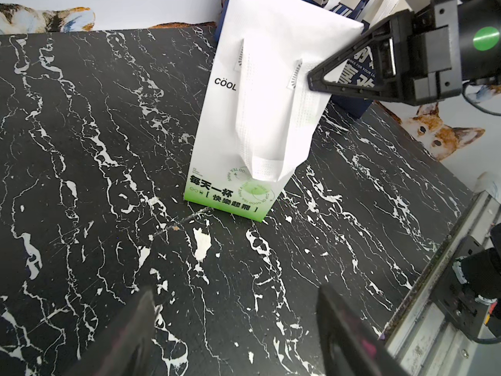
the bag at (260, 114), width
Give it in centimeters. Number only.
11.8
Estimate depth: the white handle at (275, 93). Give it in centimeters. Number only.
25.5
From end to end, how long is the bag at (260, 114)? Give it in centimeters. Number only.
25.8
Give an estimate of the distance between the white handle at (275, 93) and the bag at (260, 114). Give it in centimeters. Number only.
2.5
